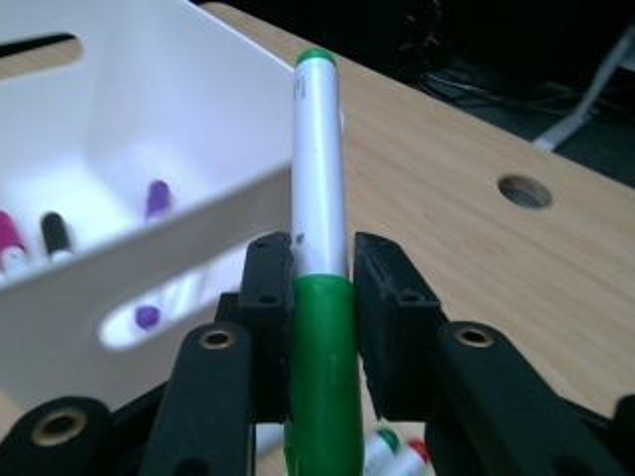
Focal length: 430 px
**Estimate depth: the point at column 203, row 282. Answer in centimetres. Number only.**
29.1

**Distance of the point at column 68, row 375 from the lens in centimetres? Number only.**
15.8

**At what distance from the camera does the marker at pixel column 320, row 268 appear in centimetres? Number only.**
9.1

